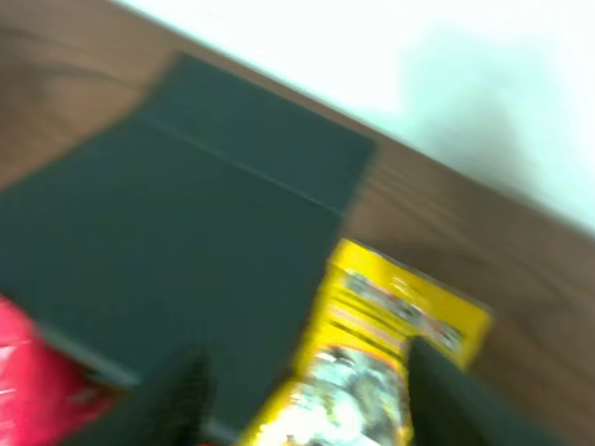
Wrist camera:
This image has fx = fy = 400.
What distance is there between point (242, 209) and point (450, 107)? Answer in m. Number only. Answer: 0.194
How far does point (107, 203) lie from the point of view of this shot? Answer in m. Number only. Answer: 0.266
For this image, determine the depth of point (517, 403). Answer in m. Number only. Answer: 0.285
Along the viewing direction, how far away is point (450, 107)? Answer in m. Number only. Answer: 0.335
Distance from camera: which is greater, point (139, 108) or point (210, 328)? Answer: point (139, 108)
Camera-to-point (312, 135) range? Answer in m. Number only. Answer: 0.343
